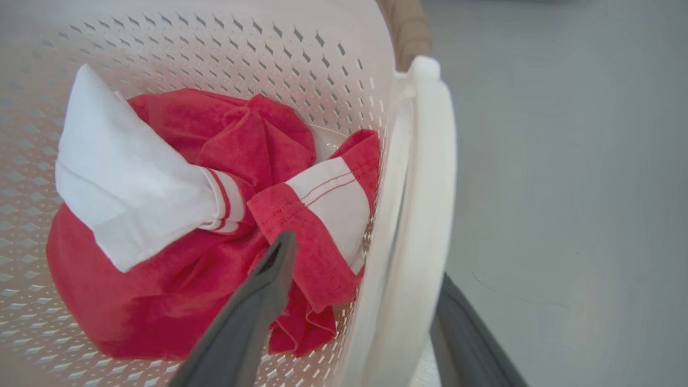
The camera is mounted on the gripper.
Tell me how far into the scene point x=590, y=195 sits, measured from the camera.
A) 107 mm B) 27 mm C) 54 mm D) 213 mm
=> D)
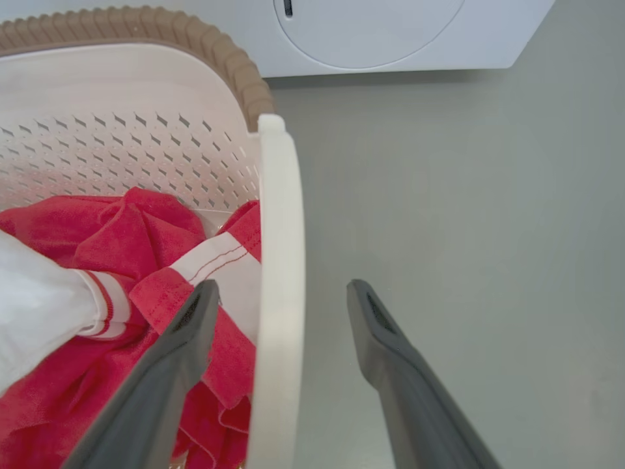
Tell me how far into the scene the white washing machine near x=381, y=32 sits, measured from the camera.
A) 544 mm B) 265 mm C) 1116 mm
=> B)
